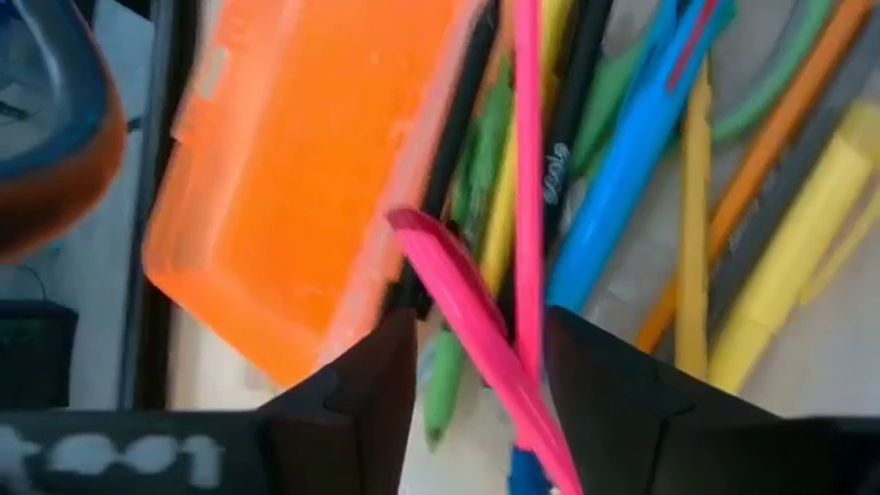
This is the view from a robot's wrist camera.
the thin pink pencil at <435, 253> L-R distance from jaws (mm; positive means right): -13
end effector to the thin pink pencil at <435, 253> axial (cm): 3.4
